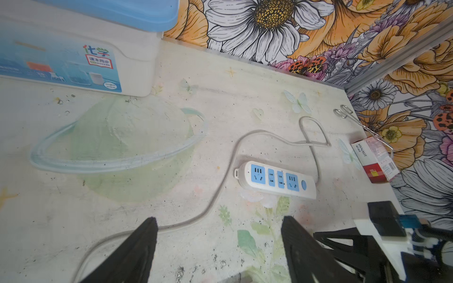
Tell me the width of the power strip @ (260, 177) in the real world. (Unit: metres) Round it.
Roughly 0.05 meters.
